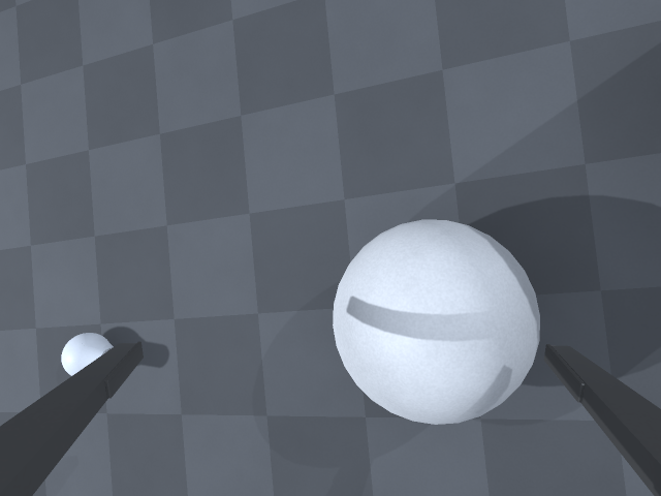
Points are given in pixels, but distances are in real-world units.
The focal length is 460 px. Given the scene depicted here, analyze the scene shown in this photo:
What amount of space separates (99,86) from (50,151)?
48 millimetres

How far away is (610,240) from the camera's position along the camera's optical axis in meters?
0.17

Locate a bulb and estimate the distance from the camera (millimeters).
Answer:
(83,351), 220 millimeters

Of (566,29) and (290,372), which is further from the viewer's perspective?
(290,372)

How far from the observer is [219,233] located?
22.0 centimetres

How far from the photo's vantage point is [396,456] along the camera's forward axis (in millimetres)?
190

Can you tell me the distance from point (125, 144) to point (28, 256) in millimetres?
91

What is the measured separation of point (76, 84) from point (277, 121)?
0.13 m

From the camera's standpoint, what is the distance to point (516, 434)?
0.576 feet

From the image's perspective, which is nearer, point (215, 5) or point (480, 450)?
point (480, 450)

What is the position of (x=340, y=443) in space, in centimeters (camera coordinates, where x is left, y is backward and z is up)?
(-0.4, -19.8, -8.5)

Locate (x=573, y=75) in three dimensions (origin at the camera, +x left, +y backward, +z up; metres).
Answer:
(-0.091, -0.171, 0.065)

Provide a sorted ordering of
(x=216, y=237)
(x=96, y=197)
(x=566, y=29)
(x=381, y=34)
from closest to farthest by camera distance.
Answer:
(x=566, y=29), (x=381, y=34), (x=216, y=237), (x=96, y=197)

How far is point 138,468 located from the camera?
0.765ft

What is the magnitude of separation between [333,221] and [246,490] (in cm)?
13.2

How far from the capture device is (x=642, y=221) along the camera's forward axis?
0.16 m

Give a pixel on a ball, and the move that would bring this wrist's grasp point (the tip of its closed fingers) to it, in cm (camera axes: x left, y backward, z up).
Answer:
[436,321], offset (-2.5, -0.7, 0.6)

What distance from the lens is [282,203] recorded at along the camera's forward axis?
0.687 feet

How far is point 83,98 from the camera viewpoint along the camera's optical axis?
249 millimetres
